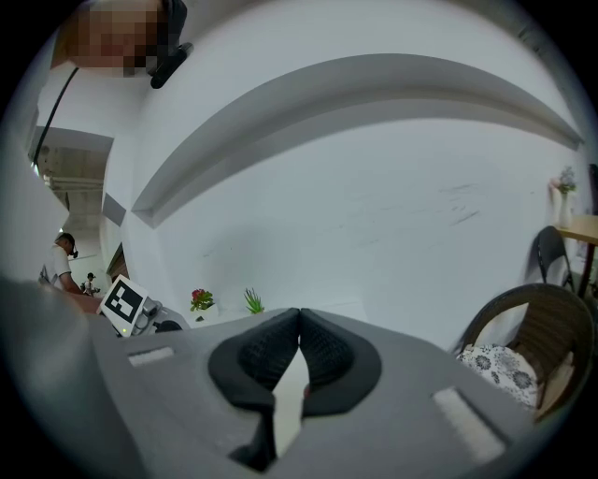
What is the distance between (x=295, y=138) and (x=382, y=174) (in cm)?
31.9

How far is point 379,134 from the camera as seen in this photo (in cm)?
36.4

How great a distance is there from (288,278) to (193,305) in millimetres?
465

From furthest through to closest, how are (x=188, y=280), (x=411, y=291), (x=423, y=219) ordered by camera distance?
(x=188, y=280)
(x=411, y=291)
(x=423, y=219)

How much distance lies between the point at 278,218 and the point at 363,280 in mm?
359

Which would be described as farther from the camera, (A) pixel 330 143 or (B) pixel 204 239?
(B) pixel 204 239

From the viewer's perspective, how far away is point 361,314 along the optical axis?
38.1 cm

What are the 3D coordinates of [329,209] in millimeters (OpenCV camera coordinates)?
(95, -95, 439)

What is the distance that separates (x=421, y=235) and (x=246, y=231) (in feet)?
2.042

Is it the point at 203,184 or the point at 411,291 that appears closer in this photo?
the point at 411,291

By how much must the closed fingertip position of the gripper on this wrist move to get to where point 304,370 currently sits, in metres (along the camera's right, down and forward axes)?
(0.018, 0.265, 0.162)

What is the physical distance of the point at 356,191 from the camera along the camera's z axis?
1.347 ft

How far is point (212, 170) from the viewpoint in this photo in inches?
21.69

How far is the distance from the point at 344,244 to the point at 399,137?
0.408 metres

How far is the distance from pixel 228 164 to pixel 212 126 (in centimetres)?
16.7

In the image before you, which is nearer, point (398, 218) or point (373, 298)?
point (398, 218)

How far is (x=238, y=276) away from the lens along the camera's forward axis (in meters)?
0.568

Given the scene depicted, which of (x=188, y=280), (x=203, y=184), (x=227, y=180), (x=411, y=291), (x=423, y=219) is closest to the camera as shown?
(x=423, y=219)

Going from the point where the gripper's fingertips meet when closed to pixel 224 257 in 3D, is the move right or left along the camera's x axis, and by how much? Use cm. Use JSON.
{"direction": "left", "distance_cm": 32.4}

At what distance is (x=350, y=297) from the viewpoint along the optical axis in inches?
17.79

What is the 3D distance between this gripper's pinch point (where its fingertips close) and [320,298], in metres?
0.417

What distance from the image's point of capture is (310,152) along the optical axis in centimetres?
43.2

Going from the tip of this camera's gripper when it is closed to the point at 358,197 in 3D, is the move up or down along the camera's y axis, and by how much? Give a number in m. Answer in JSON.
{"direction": "up", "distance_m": 0.181}

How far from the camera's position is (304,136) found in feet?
1.412

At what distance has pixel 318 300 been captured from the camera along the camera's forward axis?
19.08 inches

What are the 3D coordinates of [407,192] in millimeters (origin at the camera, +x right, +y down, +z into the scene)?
(340, -146, 367)

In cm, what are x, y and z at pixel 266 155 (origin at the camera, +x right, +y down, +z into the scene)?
(-12.2, -31.0, 47.4)
